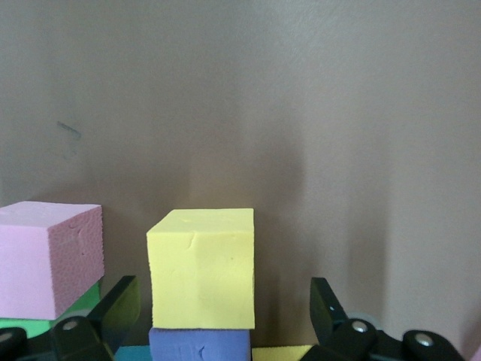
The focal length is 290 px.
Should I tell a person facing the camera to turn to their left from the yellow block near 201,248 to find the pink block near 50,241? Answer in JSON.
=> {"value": "no"}
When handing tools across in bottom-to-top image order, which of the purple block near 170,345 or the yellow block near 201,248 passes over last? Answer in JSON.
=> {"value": "the yellow block"}
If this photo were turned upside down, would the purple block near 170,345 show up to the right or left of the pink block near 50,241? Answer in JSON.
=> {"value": "left"}
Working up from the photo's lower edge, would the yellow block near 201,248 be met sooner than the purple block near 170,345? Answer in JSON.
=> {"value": "no"}
